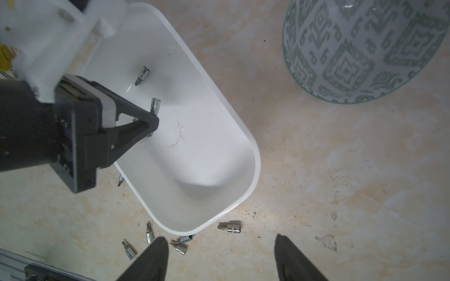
Question: Check: the grey-green patterned bowl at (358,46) lies to the left of the end effector?
Options: Yes | No
Answer: No

Question: find the forward offset of the grey-green patterned bowl from the fingertips along the gripper's pointing direction
Options: 20.2 cm | 13.5 cm
Answer: 13.5 cm

Question: Operator here: in the gripper camera, should I jog up or down to aim at the grey-green patterned bowl?
Options: down | up
Answer: up

